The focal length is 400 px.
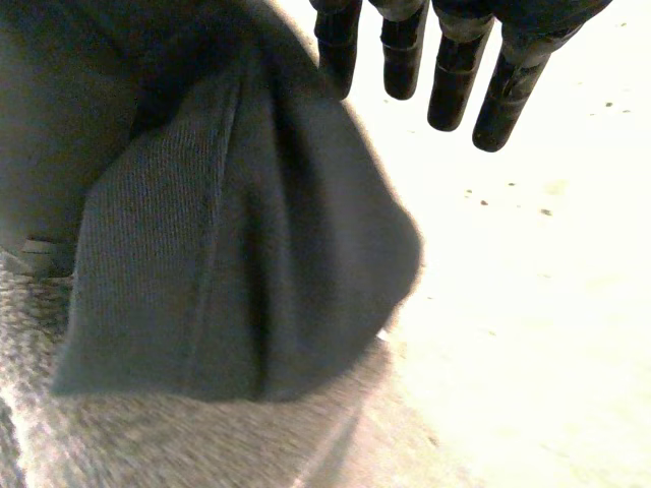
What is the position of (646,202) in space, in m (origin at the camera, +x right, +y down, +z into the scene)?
(0.378, -0.044, 0.462)

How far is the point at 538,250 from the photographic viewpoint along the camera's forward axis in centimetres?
49.8

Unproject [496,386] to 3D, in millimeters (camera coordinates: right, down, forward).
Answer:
(227, 190, 516)

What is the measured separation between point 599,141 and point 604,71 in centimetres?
8.3

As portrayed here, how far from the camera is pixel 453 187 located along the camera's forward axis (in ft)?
1.73

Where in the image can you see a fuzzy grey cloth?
[153, 437]

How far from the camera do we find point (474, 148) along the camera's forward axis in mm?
519

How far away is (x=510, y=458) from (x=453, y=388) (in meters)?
0.11

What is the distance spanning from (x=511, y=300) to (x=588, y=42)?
32.6 cm

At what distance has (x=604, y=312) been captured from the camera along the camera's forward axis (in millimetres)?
477

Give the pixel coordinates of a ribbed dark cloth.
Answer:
(202,253)

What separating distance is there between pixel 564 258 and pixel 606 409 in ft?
0.61

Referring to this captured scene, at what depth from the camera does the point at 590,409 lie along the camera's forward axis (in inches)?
19.06

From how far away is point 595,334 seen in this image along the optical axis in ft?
1.58

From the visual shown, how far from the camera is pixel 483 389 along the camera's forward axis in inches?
20.52

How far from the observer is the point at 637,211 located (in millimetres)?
465
